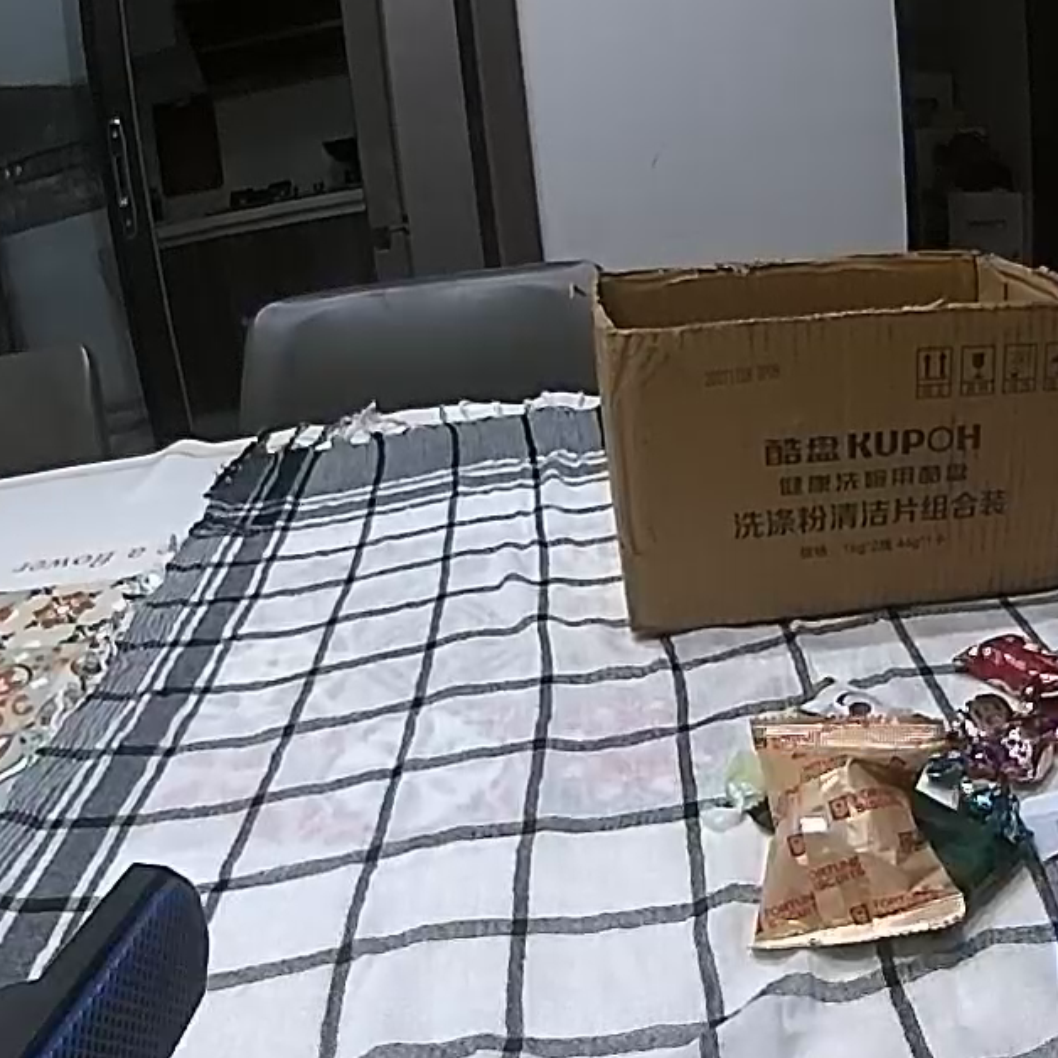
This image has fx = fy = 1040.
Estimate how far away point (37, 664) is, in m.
0.53
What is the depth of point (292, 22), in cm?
322.7
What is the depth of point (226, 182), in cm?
361.9
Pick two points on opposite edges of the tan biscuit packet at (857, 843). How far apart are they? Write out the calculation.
Actual size ~ 7.2 cm
Edges: (854, 720), (860, 943)
Size in pixels = sqrt((860 - 854)**2 + (943 - 720)**2) = 223 px
